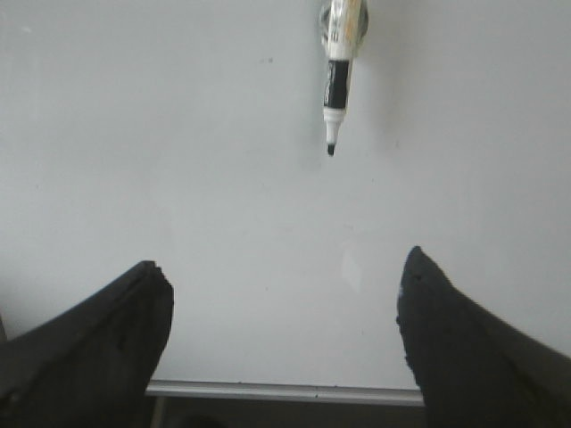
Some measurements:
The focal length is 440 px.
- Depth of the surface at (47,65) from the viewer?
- Estimated at 29.6 centimetres.
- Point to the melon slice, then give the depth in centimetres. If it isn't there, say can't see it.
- can't see it
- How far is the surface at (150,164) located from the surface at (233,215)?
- Estimated: 7.1 centimetres.
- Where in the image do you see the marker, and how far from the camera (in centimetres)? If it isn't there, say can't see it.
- (337,75), 26.3 centimetres
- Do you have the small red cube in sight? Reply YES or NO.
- NO
